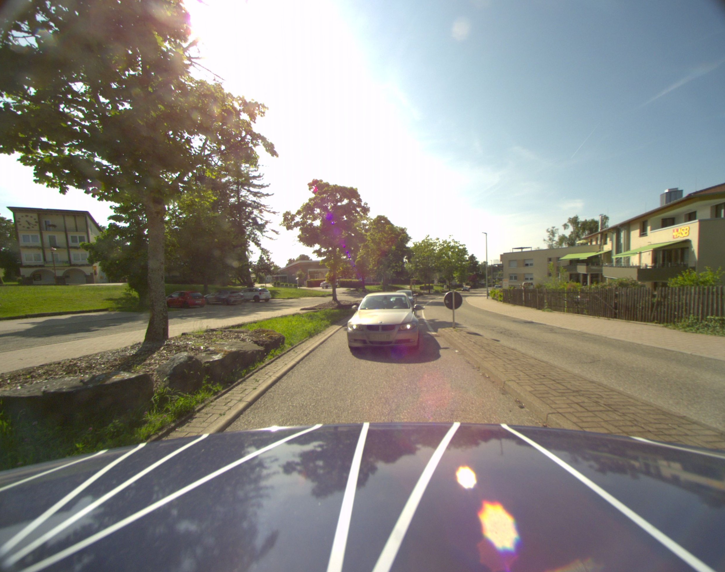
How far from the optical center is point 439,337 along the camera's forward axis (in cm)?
841

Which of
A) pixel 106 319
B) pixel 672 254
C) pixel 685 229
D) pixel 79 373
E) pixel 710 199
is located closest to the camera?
pixel 79 373

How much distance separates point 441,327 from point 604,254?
45.7 m

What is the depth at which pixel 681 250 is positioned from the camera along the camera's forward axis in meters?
21.1

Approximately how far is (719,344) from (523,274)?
55146 millimetres

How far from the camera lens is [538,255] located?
51909 mm

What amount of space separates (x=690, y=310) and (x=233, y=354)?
1219cm

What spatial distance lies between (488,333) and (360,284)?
158 ft

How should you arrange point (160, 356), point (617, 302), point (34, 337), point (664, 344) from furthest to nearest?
point (34, 337) → point (617, 302) → point (664, 344) → point (160, 356)

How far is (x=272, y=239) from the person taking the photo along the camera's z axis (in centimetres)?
4239

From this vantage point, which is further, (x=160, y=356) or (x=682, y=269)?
(x=682, y=269)

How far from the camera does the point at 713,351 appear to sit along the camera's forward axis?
5818 millimetres

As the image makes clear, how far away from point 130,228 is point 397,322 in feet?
77.4

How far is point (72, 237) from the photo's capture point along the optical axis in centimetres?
4629

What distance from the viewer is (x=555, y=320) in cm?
1132

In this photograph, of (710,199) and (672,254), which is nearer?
(710,199)

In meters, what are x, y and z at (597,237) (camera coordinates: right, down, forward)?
(39.79, -8.16, 44.64)

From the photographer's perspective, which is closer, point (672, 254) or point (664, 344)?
point (664, 344)

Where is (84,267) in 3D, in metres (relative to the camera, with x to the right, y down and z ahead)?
(-47.61, -3.11, 46.80)

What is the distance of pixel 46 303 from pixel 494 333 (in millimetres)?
29286

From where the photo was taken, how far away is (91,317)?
1767 centimetres

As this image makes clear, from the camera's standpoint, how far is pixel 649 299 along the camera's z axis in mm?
10151

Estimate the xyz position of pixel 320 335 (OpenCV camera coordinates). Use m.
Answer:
(-1.43, 1.71, 9.20)
